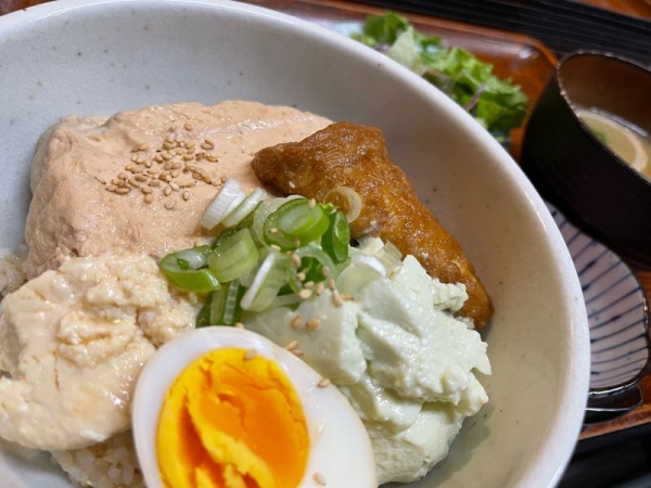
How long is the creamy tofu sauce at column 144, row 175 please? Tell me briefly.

8.4 centimeters, roughly.

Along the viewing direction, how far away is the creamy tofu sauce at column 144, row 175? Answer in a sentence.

The creamy tofu sauce at column 144, row 175 sits about 23.5 centimeters away.

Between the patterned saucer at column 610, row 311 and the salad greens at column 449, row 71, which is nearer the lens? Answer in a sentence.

The patterned saucer is nearer.

